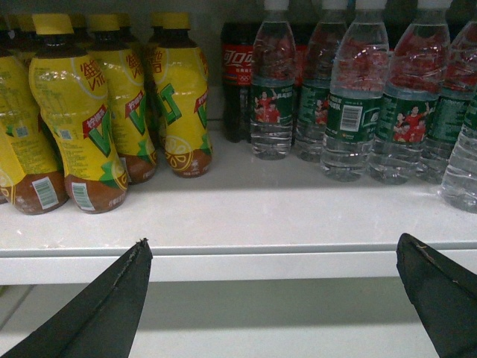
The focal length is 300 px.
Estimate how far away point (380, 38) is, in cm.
33.7
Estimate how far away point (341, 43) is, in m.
0.351
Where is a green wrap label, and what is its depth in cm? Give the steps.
Position in the image: (353, 117)
Edge pixels: (328, 115), (377, 121)
Size in the image = √((377 − 328)² + (121 − 115)²) = 49 px
Real size ≈ 6.0 cm
Distance = focal length × real size ÷ size in the image = 300 × 6.0 ÷ 49 = 36.7 cm
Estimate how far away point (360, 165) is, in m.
0.405
